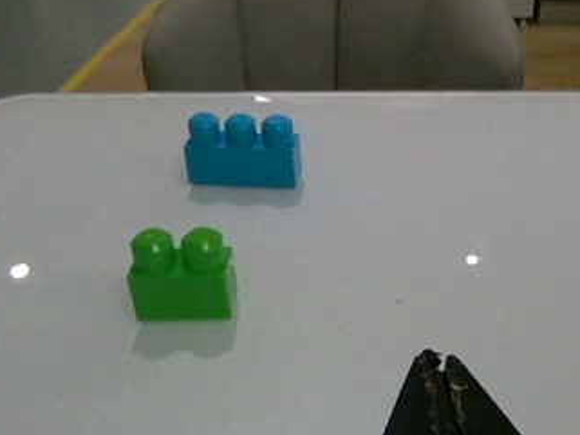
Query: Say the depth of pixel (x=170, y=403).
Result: 431 millimetres
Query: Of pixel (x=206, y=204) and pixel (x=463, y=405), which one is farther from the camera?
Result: Pixel (x=206, y=204)
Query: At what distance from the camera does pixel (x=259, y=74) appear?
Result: 984 millimetres
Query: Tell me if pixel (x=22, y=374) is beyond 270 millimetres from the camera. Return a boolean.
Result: True
